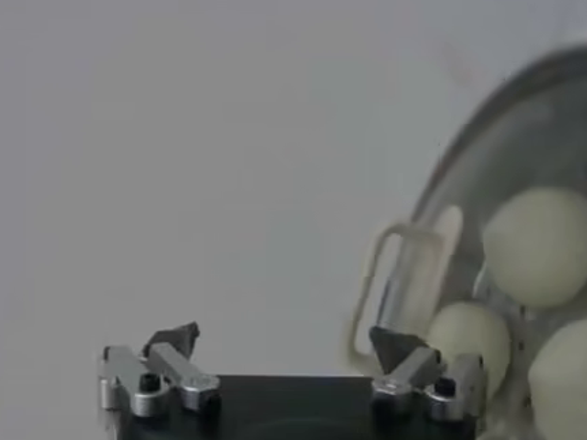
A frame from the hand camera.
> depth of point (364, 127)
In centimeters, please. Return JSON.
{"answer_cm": 59.7}
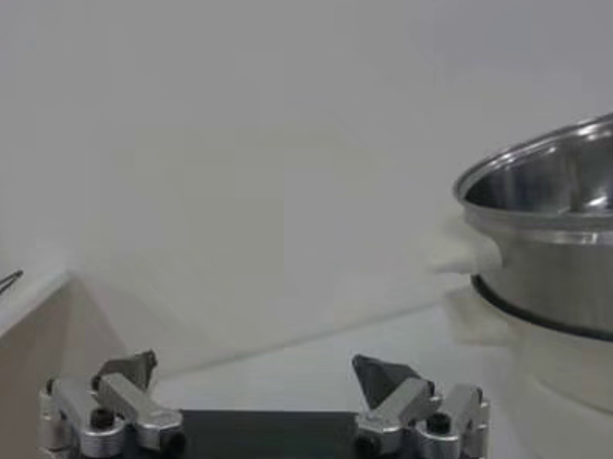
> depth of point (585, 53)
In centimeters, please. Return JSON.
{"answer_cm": 65.3}
